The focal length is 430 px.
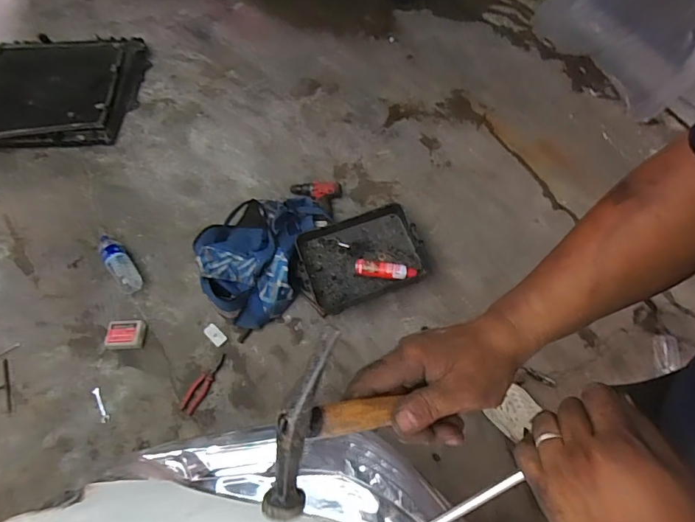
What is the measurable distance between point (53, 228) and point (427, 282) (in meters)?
1.44

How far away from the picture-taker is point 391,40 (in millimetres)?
1935

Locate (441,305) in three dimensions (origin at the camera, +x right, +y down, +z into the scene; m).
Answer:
(0.308, 0.144, 1.393)

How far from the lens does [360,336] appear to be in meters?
1.37

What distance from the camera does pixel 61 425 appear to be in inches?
52.81

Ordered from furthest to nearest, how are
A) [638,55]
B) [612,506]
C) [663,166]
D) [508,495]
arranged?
[638,55] > [508,495] > [663,166] > [612,506]

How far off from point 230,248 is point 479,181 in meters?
0.92

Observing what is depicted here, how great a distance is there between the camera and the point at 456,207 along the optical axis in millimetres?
1524

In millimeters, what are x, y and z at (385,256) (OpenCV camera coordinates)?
(125, -14, 1420)

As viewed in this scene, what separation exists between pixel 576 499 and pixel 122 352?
144.5 centimetres

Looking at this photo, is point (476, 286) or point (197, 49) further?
point (197, 49)

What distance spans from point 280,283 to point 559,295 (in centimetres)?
106.4

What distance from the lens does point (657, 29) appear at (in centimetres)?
151.8

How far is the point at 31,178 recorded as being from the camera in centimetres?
175.3

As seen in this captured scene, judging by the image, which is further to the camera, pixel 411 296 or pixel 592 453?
pixel 411 296

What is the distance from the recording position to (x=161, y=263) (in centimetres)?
155.1

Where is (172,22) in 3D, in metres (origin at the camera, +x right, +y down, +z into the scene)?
(-0.827, -1.132, 2.067)

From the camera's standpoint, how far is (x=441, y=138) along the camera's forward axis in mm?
1650

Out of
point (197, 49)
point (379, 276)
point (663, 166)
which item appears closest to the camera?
point (663, 166)

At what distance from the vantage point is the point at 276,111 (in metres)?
1.78

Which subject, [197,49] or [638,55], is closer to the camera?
[638,55]

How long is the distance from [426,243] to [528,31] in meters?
1.18

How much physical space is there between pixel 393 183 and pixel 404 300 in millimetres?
460
